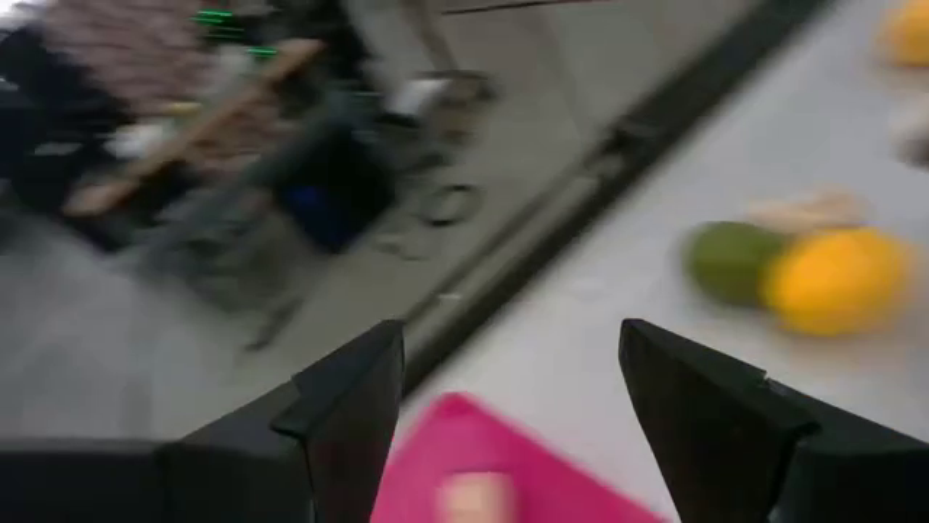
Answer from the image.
**Question:** Starting at the middle of the photo, does the path to the dark green oval toy fruit at (733, 249) head towards or away from the right border?
**Answer:** towards

**Question:** Suppose the lens faces south horizontally: is the yellow fruit at (839, 278) more to the east or west of the image centre?
**Answer:** west

**Question:** When listing objects in order starting from the image's left edge, does the dark green oval toy fruit at (733, 249) come before or after the gripper?
**Answer:** after

